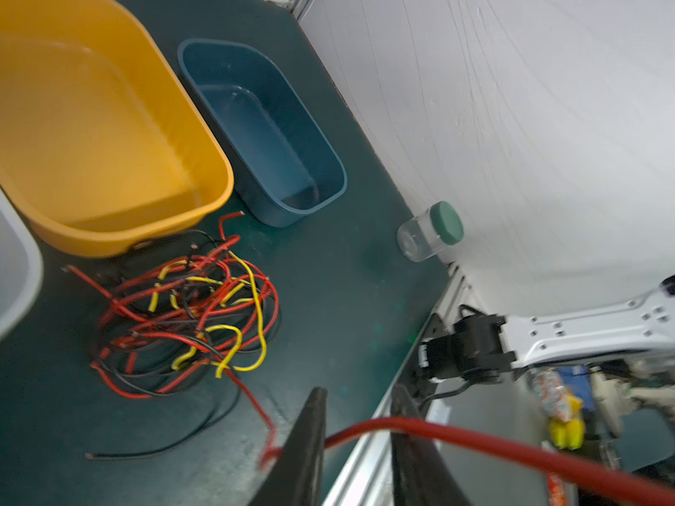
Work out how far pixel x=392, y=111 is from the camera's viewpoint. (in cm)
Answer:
about 67.3 centimeters
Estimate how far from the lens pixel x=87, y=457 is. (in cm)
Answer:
about 22.4 centimeters
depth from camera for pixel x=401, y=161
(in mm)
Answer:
about 706 millimeters
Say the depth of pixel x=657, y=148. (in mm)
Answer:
about 437 millimeters
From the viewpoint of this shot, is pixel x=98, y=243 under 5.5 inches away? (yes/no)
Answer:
no
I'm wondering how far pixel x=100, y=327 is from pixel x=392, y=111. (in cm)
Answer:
about 65.8 centimeters
